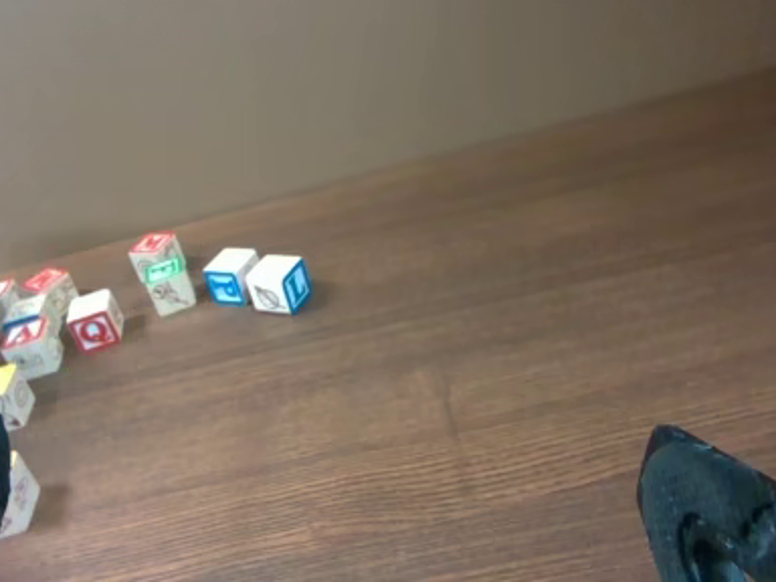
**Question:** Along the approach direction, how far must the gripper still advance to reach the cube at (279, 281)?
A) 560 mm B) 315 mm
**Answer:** B) 315 mm

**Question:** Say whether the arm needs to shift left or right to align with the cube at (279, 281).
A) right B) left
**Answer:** B) left

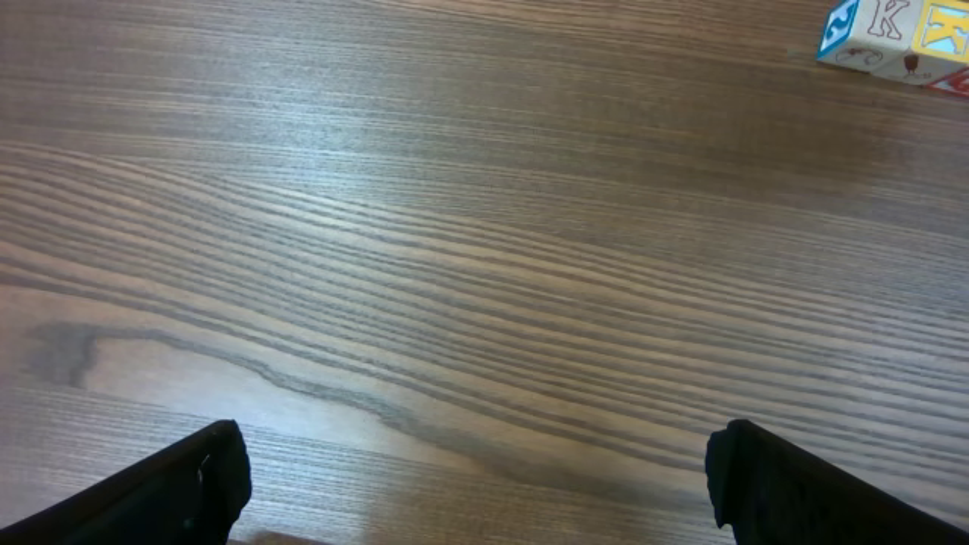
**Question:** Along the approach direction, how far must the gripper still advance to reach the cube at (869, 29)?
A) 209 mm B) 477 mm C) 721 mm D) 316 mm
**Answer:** A) 209 mm

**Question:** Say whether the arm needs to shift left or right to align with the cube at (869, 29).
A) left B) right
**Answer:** B) right

